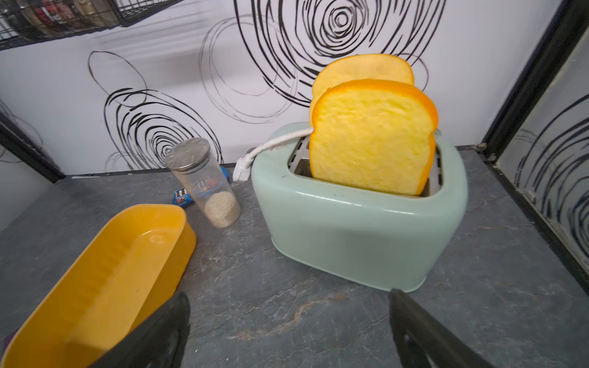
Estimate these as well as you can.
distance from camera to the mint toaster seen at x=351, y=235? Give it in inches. 8.5 in.
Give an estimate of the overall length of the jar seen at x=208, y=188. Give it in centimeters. 16.1 cm.
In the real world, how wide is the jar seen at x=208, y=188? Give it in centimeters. 6.2 cm.
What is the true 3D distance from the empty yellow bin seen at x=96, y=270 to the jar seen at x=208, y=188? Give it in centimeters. 23.5 cm.
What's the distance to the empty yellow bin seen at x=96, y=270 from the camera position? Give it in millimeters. 346 mm.
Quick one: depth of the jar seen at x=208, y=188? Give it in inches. 13.0 in.
